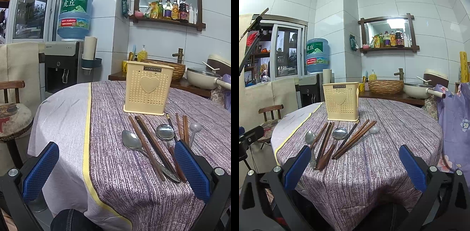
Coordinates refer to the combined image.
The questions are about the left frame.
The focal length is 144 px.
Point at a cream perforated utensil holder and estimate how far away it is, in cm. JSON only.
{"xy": [148, 89], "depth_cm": 41.2}
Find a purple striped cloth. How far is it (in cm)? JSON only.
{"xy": [135, 178], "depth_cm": 19.9}
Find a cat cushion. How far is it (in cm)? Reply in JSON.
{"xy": [4, 117], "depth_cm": 50.5}
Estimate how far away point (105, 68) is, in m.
1.15
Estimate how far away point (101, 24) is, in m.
1.05
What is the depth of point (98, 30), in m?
1.07
